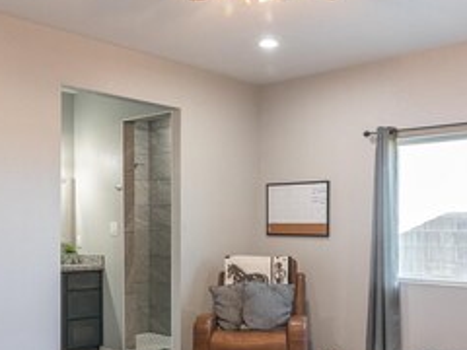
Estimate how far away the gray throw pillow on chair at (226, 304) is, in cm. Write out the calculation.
Edge pixels: (226, 284), (226, 329)
True size: about 35.4 cm
Size in the image = 329 - 284 = 45 px
Focal length: about 590 px
Distance from the camera = focal length * true size / size in the image = 590 * 35.4 / 45 = 464.1 cm
